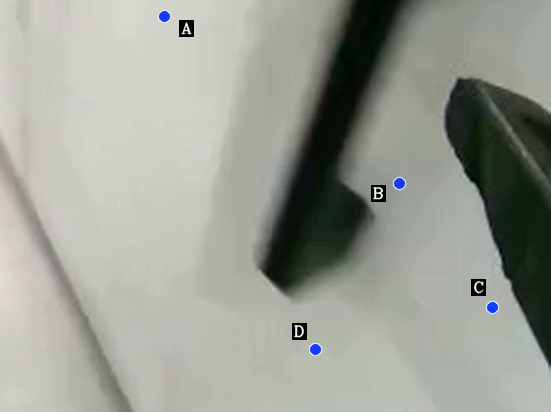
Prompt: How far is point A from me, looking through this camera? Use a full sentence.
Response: The scene depth at point A is 15.8 inches.

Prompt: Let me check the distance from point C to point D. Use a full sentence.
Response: The vector from point C to point D has a length of 4.5 inches.

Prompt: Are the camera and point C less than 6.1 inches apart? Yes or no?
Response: No

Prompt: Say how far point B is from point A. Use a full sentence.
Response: The Euclidean distance from point B to point A measures 6.4 inches.

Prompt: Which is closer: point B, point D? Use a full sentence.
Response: From the camera's viewpoint, the closer of point B and point D is point B.

